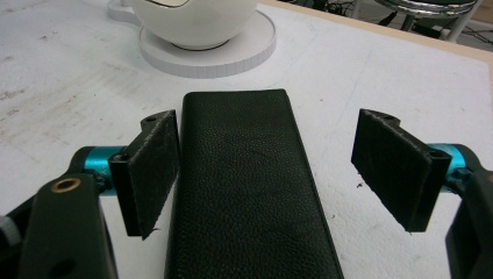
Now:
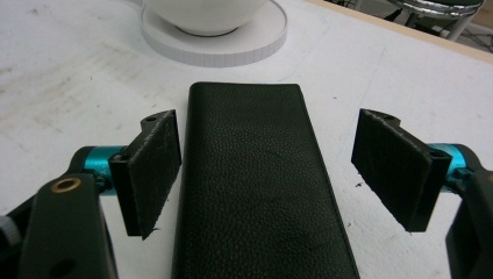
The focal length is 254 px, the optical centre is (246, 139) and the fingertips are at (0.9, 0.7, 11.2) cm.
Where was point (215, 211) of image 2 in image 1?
[204, 206]
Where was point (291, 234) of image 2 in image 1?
[274, 225]
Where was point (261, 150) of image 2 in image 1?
[247, 151]
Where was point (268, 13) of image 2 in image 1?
[257, 25]
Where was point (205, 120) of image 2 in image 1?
[196, 126]
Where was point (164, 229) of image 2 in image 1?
[163, 229]
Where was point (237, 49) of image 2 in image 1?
[228, 60]
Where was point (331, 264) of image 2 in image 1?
[312, 250]
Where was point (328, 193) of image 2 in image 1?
[310, 187]
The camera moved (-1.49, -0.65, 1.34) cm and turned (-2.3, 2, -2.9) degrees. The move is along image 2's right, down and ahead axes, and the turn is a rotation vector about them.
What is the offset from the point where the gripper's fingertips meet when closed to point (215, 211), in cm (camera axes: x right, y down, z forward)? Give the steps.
In image 1: (204, 206)
Lens distortion: small
Without the rotation = (204, 206) rotated by (2.3, -2, 2.9) degrees = (192, 193)
Parallax in x = 192 − 215 = -23 px
Pixels from centre = 192 − 246 = -54 px
Depth = (focal length × move right − pixels from centre × move ahead) ÷ parallax = (254 × (-1.49) − (-54) × 1.34) ÷ (-23) = (-378.46 − (-72.36)) ÷ (-23) = -306.1 ÷ (-23) = 13.3 cm
Right of the camera = (x − centre x) × depth ÷ focal length = (215 − 246) × 13.3 ÷ 254 = -1.6 cm
Down from the camera = (y − centre y) × depth ÷ focal length = (211 − 139) × 13.3 ÷ 254 = 3.8 cm
From the fingertips = (right, down, depth) − fingertips = (-1.6, 3.8, 13.3) − (0.9, 0.7, 11.2) = (-2.5, 3.1, 2.1) cm
Between the fingers? no
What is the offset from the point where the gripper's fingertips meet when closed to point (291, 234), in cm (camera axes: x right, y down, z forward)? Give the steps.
In image 1: (274, 225)
Lens distortion: small
Without the rotation = (274, 225) rotated by (2.3, -2, 2.9) degrees = (261, 215)
Parallax in x = 261 − 291 = -30 px
Pixels from centre = 261 − 246 = 15 px
Depth = (focal length × move right − pixels from centre × move ahead) ÷ parallax = (254 × (-1.49) − 15 × 1.34) ÷ (-30) = (-378.46 − 20.1) ÷ (-30) = -398.56 ÷ (-30) = 13.3 cm
Right of the camera = (x − centre x) × depth ÷ focal length = (291 − 246) × 13.3 ÷ 254 = 2.4 cm
Down from the camera = (y − centre y) × depth ÷ focal length = (234 − 139) × 13.3 ÷ 254 = 5.0 cm
From the fingertips = (right, down, depth) − fingertips = (2.4, 5.0, 13.3) − (0.9, 0.7, 11.2) = (1.5, 4.3, 2.1) cm
Between the fingers? no
